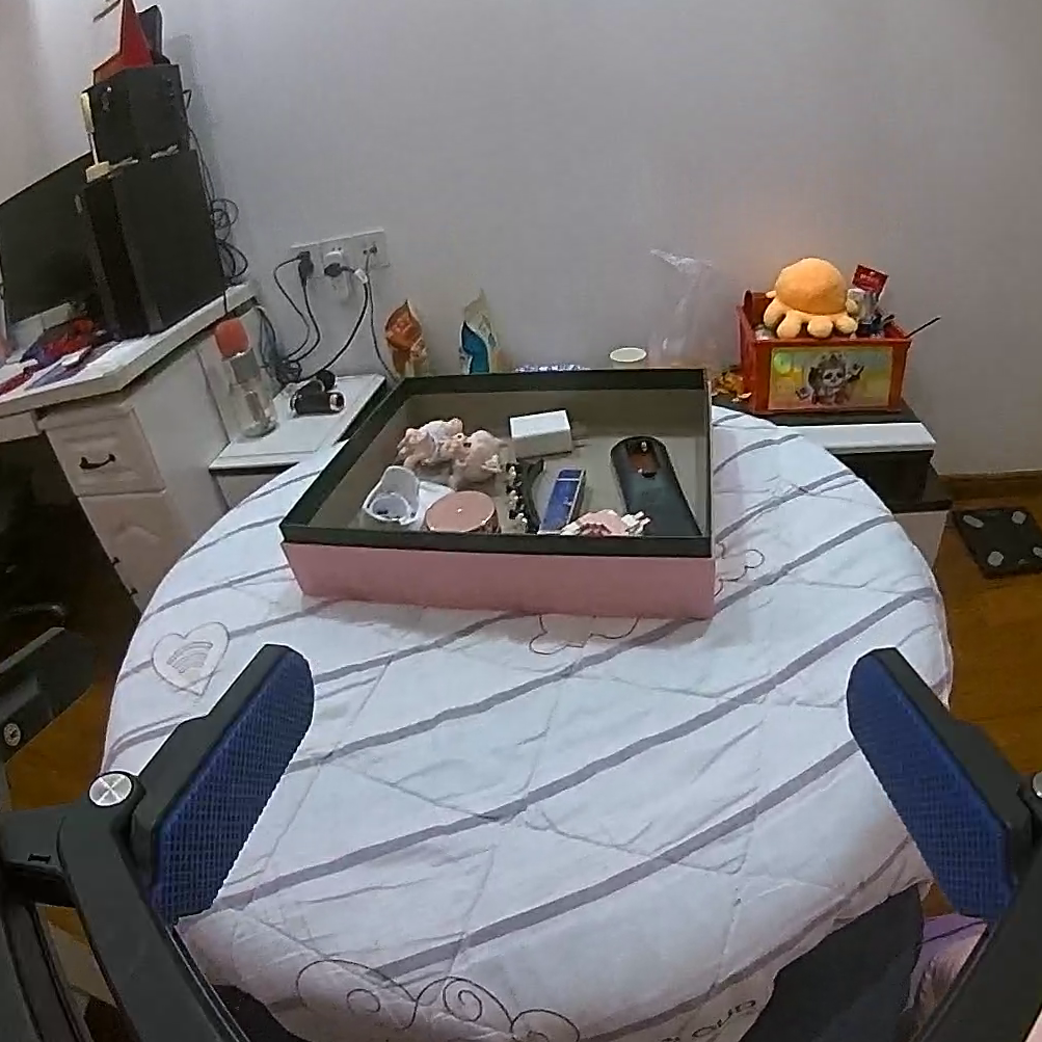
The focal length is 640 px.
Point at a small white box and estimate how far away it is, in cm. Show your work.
Location: (539, 431)
Opposite edges: (509, 440), (572, 431)
Apparent size = sqrt((572 - 509)^2 + (440 - 431)^2) = 64 px
Actual size ≈ 5.3 cm
Distance from the camera = focal length * actual size / apparent size = 640 * 5.3 / 64 = 53.0 cm
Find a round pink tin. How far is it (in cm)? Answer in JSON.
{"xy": [461, 511], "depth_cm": 39.6}
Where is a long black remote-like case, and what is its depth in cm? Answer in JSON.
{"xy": [657, 488], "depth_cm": 46.1}
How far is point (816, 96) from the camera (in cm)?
108.1
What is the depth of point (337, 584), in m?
0.410
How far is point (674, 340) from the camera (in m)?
1.312
